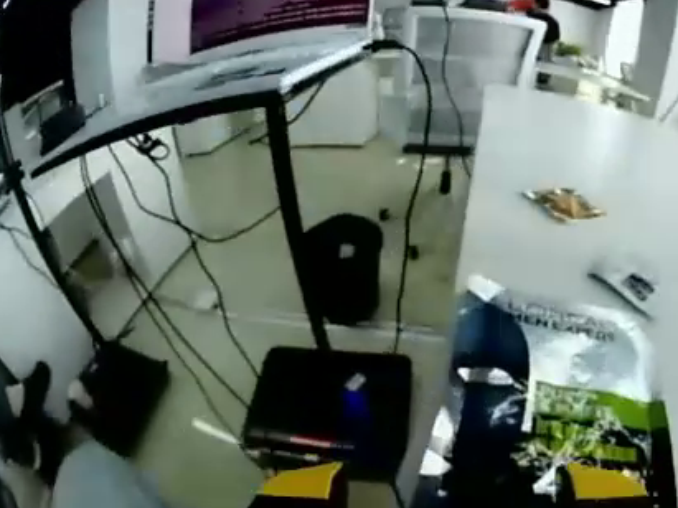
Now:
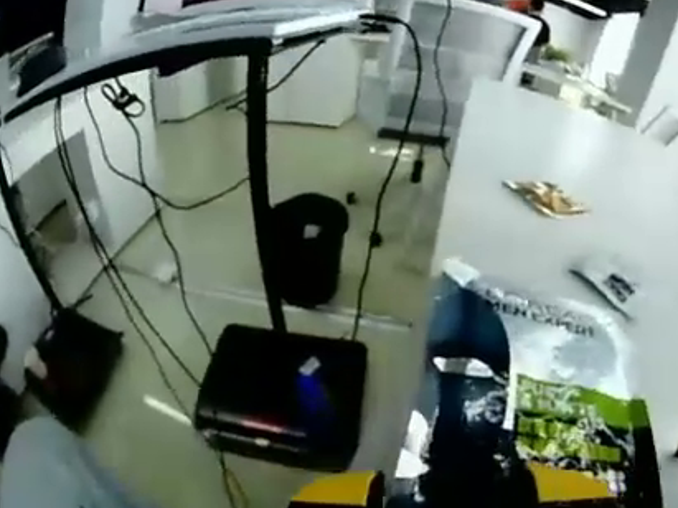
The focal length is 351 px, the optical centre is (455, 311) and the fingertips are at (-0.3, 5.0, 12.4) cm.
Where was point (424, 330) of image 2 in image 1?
[450, 343]
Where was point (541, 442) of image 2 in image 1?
[558, 443]
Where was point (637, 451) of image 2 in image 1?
[654, 451]
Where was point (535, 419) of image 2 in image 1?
[552, 422]
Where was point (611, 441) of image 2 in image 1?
[627, 441]
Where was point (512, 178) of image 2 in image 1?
[530, 188]
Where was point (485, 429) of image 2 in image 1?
[504, 432]
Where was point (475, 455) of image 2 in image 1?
[494, 456]
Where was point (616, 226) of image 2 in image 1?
[633, 225]
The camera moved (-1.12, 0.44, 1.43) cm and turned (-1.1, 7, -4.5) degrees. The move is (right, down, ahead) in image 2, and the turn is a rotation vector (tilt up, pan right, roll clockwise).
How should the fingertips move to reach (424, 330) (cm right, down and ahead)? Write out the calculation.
Same point in image 1: (450, 343)
Lens distortion: small
Without the rotation = (450, 343) rotated by (1.1, -7, 4.5) degrees = (405, 334)
Parallax in x = 405 - 424 = -19 px
Pixels from centre = 405 - 455 = -50 px
Depth = (focal length · move right - pixels from centre · move ahead) / parallax = (351 · (-1.12) - (-50) · 1.43) / (-19) = (-393.12 - (-71.5)) / (-19) = -321.62 / (-19) = 16.9 cm
Right of the camera = (x - centre x) · depth / focal length = (424 - 455) · 16.9 / 351 = -1.5 cm
Down from the camera = (y - centre y) · depth / focal length = (330 - 311) · 16.9 / 351 = 0.9 cm
Offset = (right, down, depth) - fingertips = (-1.5, 0.9, 16.9) - (-0.3, 5.0, 12.4) = (-1.2, -4.1, 4.5) cm
Between the fingers? no
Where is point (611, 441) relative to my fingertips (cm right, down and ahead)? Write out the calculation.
Same point in image 1: (627, 441)
Lens distortion: too large to triangulate
Estimated depth ≈ 14.1 cm
Right of the camera ≈ 7.1 cm
Down from the camera ≈ 5.9 cm
Offset = (right, down, depth) - fingertips = (7.1, 5.9, 14.1) - (-0.3, 5.0, 12.4) = (7.4, 0.9, 1.7) cm
Between the fingers? no
